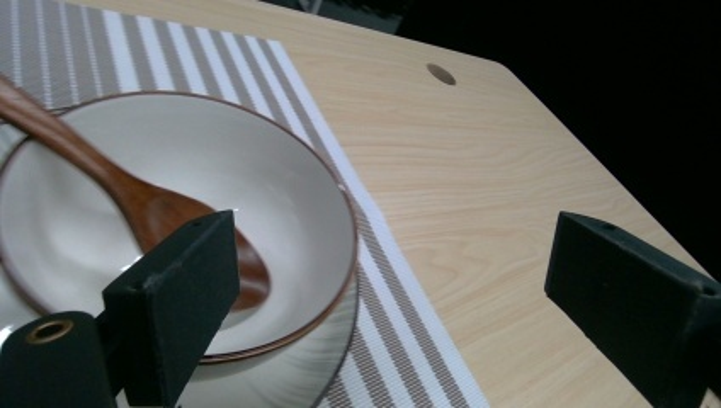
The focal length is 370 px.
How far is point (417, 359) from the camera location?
0.216 meters

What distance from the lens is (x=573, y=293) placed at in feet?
0.289

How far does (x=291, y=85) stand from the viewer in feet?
1.111

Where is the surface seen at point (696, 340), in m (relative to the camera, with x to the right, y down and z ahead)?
(0.057, 0.023, 0.063)

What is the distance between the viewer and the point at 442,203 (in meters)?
0.328

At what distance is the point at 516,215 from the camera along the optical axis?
372mm

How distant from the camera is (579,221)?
8.6cm

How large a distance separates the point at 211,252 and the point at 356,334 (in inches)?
5.78

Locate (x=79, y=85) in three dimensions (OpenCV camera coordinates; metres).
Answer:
(-0.179, -0.075, 0.232)

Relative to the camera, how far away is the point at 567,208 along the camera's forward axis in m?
0.434

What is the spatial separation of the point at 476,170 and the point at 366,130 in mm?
131

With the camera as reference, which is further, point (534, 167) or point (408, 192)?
point (534, 167)

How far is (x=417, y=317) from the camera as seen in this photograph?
23.6 cm

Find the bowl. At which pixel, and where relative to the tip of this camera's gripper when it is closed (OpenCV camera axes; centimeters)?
[289,170], offset (-4.3, -2.3, 6.3)

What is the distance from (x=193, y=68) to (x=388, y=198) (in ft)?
0.613

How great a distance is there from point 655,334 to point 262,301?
144mm

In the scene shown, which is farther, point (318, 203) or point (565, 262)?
point (318, 203)

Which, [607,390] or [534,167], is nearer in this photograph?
[607,390]
